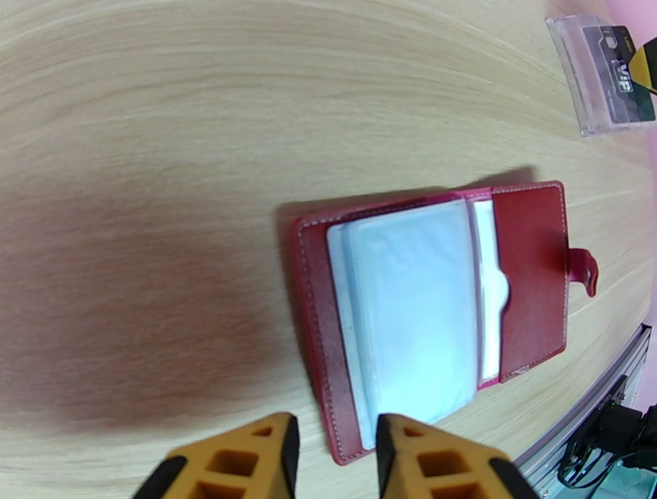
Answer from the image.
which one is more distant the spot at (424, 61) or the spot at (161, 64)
The spot at (424, 61)
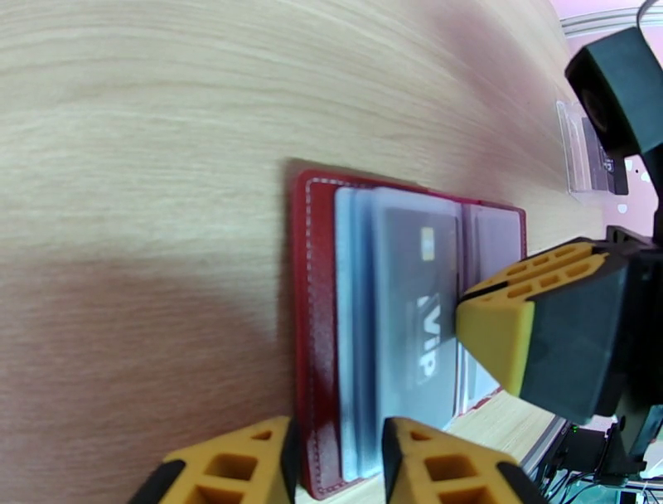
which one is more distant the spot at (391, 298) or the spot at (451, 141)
The spot at (451, 141)
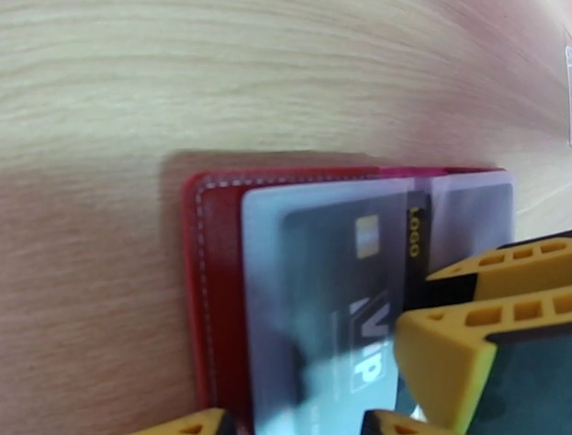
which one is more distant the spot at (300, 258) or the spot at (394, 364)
The spot at (394, 364)
